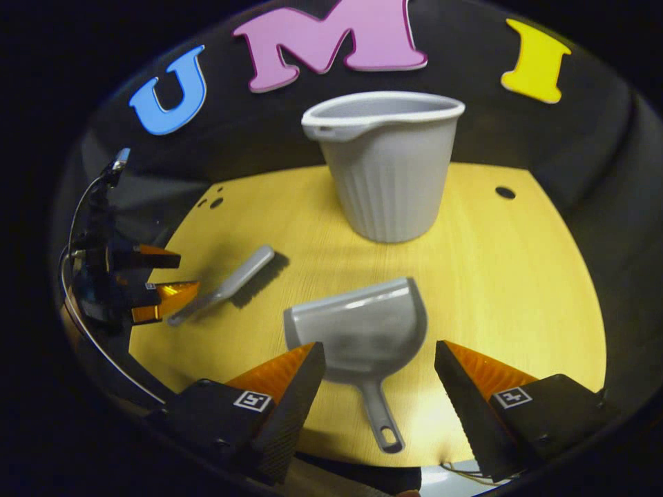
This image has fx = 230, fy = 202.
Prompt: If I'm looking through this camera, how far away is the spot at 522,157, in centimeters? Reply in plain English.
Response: In camera coordinates, the spot at 522,157 has a depth of 36.5 centimeters.

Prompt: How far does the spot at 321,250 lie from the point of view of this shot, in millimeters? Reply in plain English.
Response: In camera coordinates, the spot at 321,250 has a depth of 424 millimeters.

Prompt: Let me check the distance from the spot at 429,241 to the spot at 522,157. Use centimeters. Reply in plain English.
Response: Going straight from the spot at 429,241 to the spot at 522,157 covers 40.6 centimeters.

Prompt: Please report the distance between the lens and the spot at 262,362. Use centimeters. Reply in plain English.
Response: From the viewpoint of this photo, the spot at 262,362 is 31.0 centimeters away.

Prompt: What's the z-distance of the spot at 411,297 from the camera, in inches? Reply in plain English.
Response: The distance from the camera to the spot at 411,297 is 11.7 inches.

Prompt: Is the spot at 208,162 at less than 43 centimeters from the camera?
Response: No

